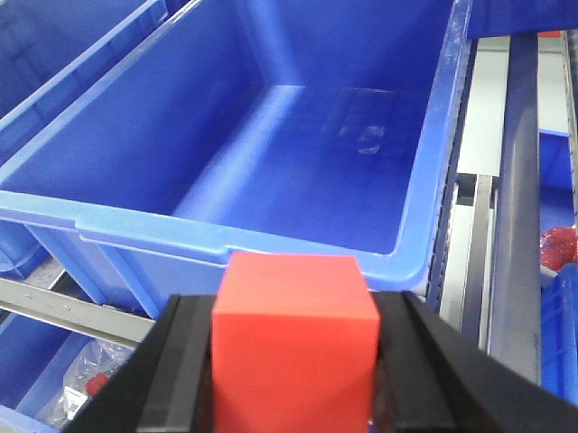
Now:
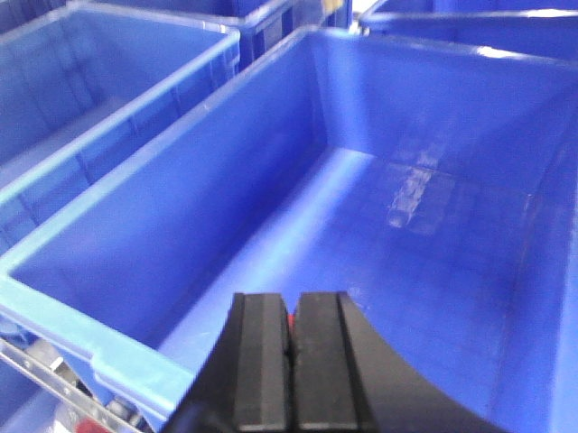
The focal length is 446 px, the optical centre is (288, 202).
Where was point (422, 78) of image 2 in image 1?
[329, 4]
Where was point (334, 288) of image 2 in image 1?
[280, 190]
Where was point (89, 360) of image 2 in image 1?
[74, 228]
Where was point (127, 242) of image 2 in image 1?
[93, 167]
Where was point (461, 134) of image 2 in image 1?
[371, 49]
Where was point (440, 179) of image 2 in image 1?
[362, 93]
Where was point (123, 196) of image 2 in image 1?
[81, 126]
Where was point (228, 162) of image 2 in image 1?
[171, 100]
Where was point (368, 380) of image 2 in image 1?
on the gripper
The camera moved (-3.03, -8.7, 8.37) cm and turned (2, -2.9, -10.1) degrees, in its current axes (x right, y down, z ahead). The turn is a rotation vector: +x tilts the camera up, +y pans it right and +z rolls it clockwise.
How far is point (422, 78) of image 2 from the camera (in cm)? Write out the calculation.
In image 1: (329, 4)
Lens distortion: small
With the camera's turn undone = (329, 4) rotated by (-2, 2.9, 10.1) degrees = (384, 33)
Disparity in y = 33 - 78 = -45 px
Pixels from centre = 33 - 202 = -169 px
Depth = (focal length * move down - pixels from centre * move ahead) / disparity = (446 * (-8.7) - (-169) * 8.37) / (-45) = (-3880.2 - (-1414.53)) / (-45) = -2465.67 / (-45) = 54.8 cm
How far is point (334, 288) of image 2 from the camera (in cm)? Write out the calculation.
In image 1: (280, 190)
Lens distortion: small
With the camera's turn undone = (280, 190) rotated by (-2, 2.9, 10.1) degrees = (303, 206)
Disparity in y = 206 - 288 = -82 px
Pixels from centre = 206 - 202 = 4 px
Depth = (focal length * move down - pixels from centre * move ahead) / disparity = (446 * (-8.7) - 4 * 8.37) / (-82) = (-3880.2 - 33.48) / (-82) = -3913.68 / (-82) = 47.7 cm
